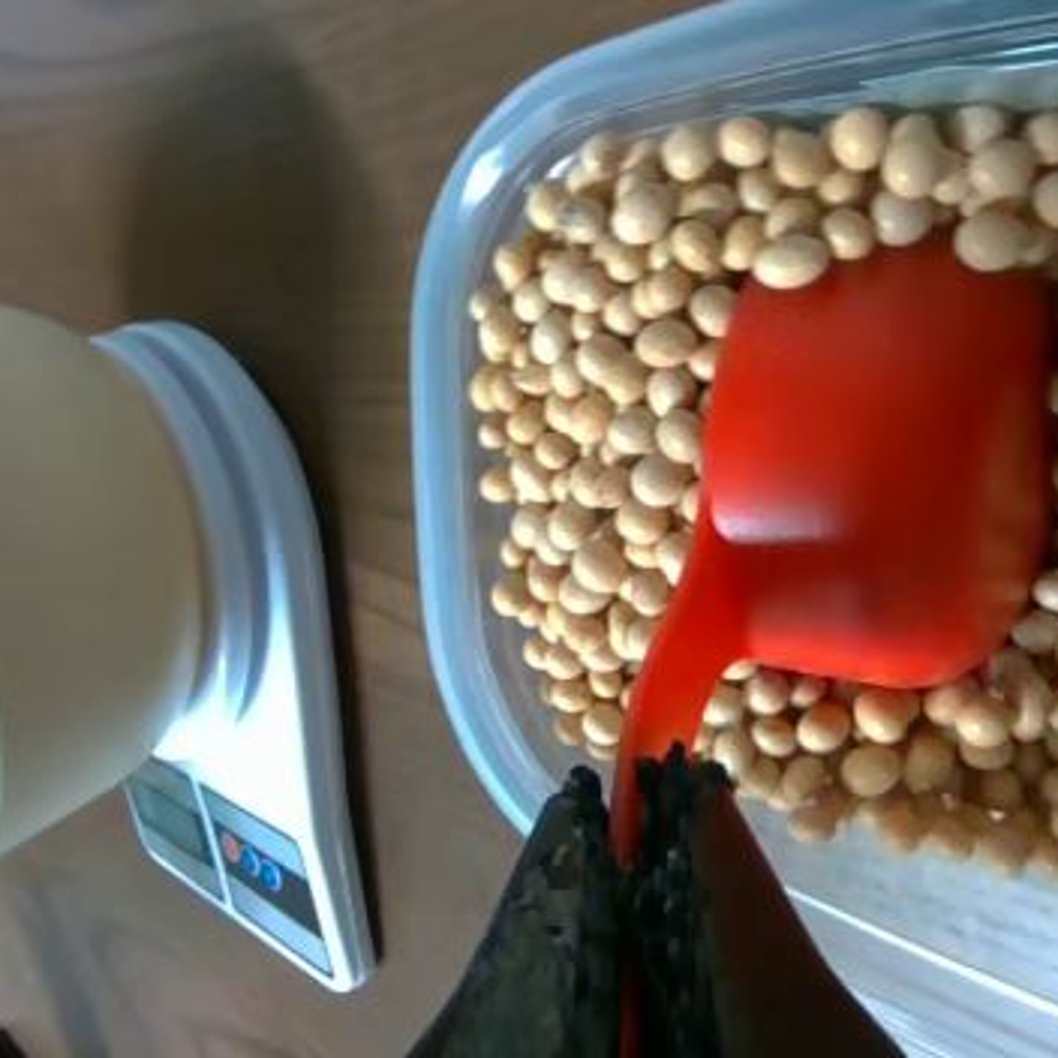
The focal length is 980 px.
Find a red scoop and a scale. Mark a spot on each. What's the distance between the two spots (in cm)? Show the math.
Red scoop: pixel (870, 536), depth ~ 10.7 cm
Scale: pixel (235, 791), depth ~ 33.0 cm
Gap in the image plane ~ 18.1 cm
Depth gap = 33.0 - 10.7 = 22.3 cm
Straight-line distance = sqrt(gap in the image plane**2 + depth gap**2) = sqrt(18.1**2 + 22.3**2) = 28.7 cm
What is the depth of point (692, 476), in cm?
13.8
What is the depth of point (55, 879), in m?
0.558
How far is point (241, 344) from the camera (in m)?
0.318
